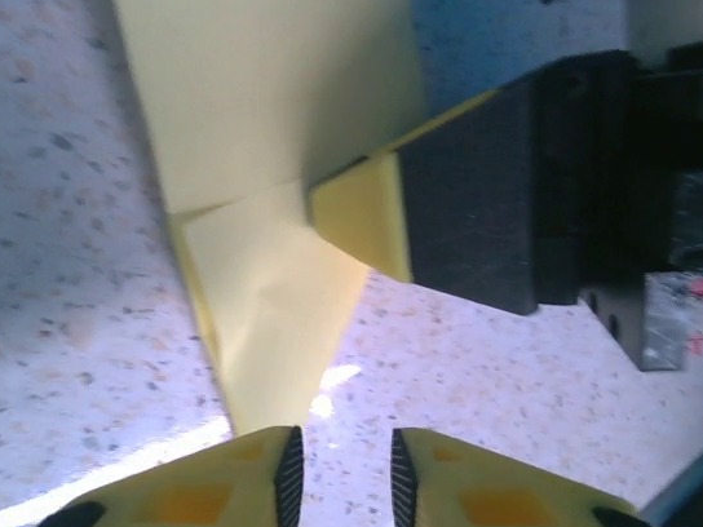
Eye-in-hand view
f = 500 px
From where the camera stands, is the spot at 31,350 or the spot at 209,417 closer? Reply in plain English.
the spot at 31,350

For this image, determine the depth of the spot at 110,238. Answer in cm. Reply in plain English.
The depth is 13.0 centimetres.

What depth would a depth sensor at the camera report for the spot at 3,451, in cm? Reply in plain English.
12.2 centimetres, roughly.

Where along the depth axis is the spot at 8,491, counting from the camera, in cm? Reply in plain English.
That's 12.4 centimetres.

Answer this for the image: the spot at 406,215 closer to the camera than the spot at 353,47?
yes

